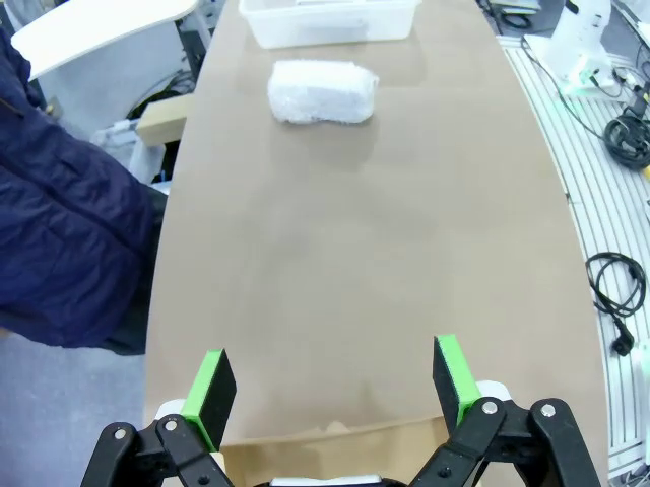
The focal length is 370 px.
the depth at the spot at (524, 271)?
1. 43.3 cm 2. 115.8 cm 3. 189.3 cm 4. 70.8 cm
1. 43.3 cm

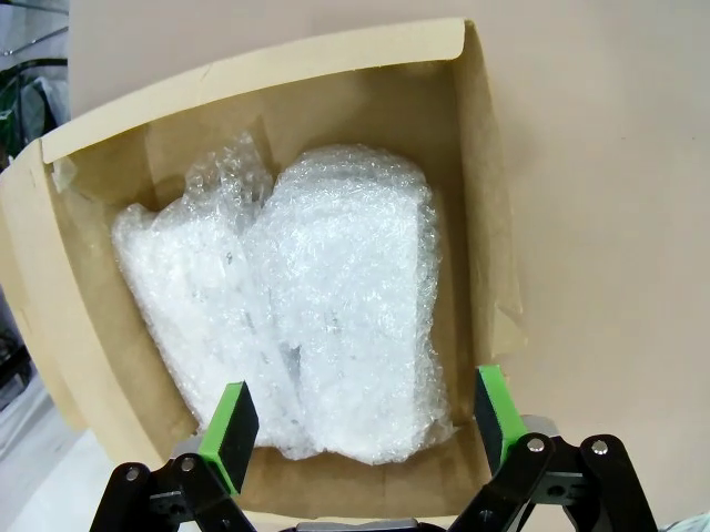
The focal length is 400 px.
the depth at the spot at (308, 396)?
1. 9.0 cm 2. 17.8 cm 3. 12.7 cm
2. 17.8 cm

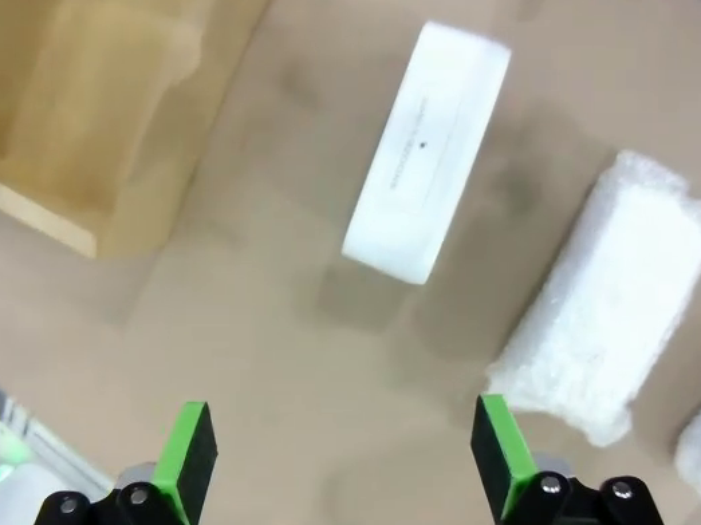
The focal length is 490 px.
the depth at the spot at (543, 285)?
1. 30.7 cm 2. 5.0 cm 3. 9.2 cm 4. 16.8 cm
1. 30.7 cm

